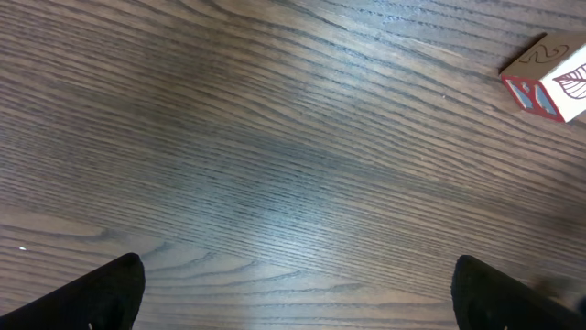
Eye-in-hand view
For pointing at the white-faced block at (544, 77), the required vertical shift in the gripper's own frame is up.
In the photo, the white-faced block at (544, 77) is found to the right of the gripper.
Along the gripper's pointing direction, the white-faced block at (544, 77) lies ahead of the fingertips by 6.9 centimeters.
